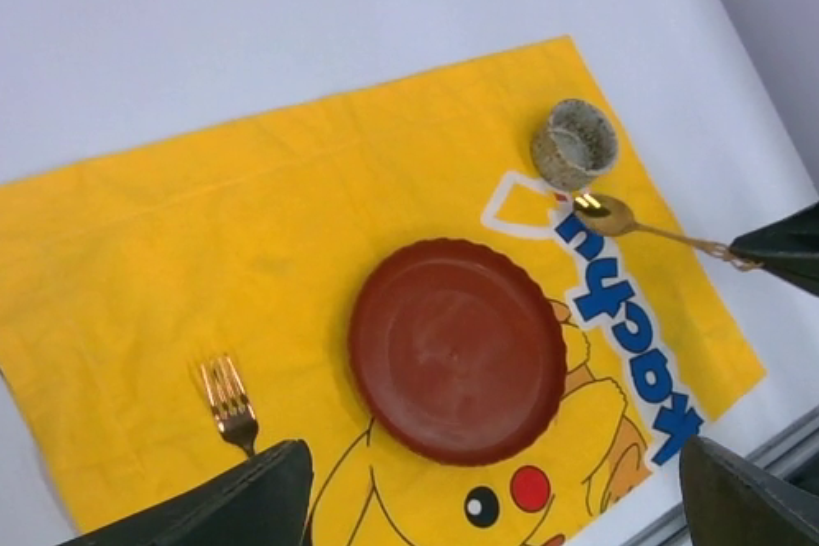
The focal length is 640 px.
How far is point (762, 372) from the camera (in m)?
0.631
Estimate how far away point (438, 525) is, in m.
0.453
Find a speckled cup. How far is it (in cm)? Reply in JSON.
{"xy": [576, 142], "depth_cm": 59.2}
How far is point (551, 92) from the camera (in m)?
0.599
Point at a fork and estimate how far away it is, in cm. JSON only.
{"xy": [226, 392], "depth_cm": 41.4}
